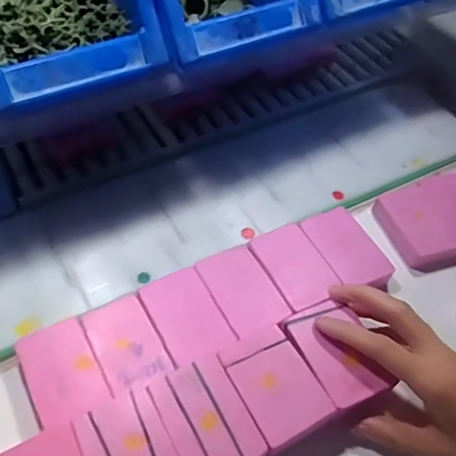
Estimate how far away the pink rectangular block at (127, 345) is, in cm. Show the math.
Endpoints: (107, 303), (144, 383)
Real size ≈ 6.0 cm
Apparent size = √((144 - 107)² + (383 - 303)²) = 88 px
Focal length ≈ 510 px
Distance = focal length × real size / apparent size = 510 × 6.0 / 88 = 34.8 cm
